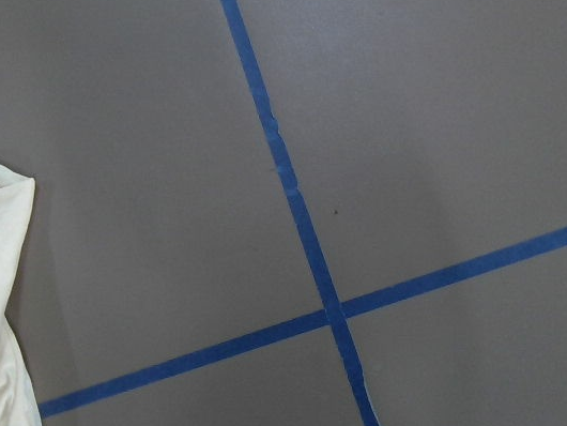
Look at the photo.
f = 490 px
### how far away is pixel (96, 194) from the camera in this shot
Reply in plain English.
It's roughly 0.326 m from the lens.

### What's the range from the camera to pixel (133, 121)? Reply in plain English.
Around 0.327 m.

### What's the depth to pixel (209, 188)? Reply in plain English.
Its depth is about 0.316 m.

